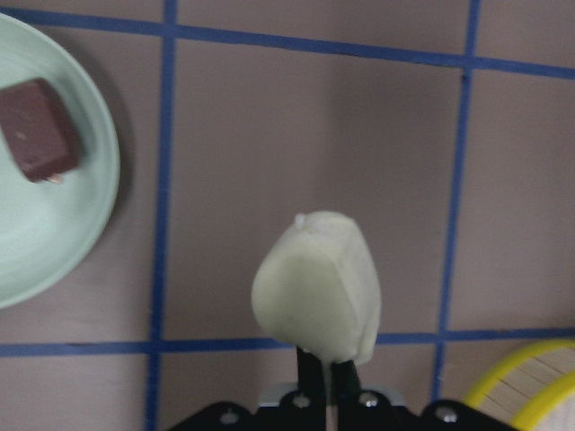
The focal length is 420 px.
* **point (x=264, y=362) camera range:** 33.8 centimeters
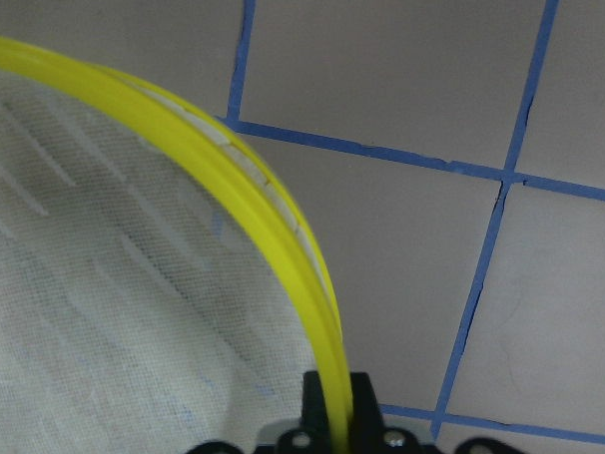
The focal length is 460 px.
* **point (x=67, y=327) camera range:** 18.7 centimeters
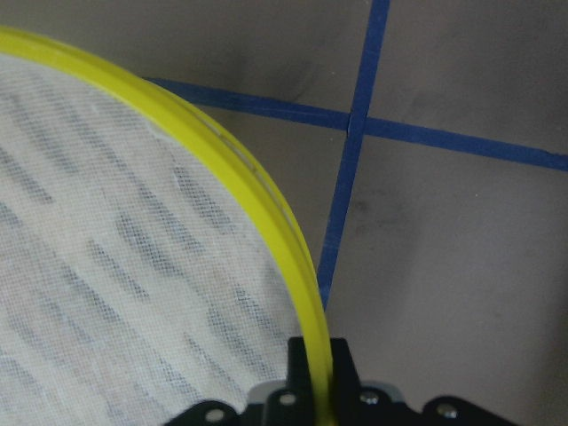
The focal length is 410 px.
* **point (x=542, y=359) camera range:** 27.6 centimeters
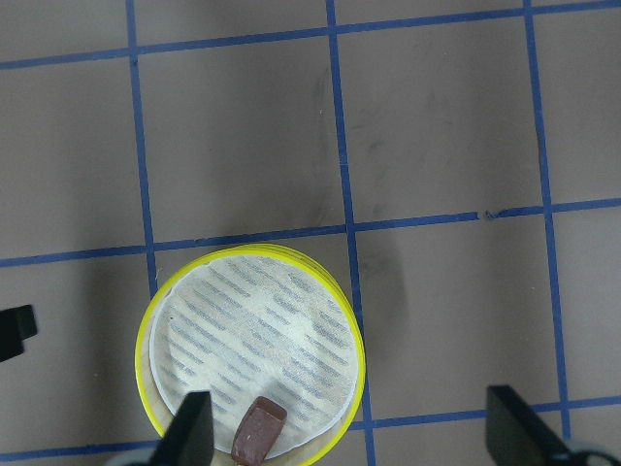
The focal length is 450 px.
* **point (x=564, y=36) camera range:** 53.8 centimeters
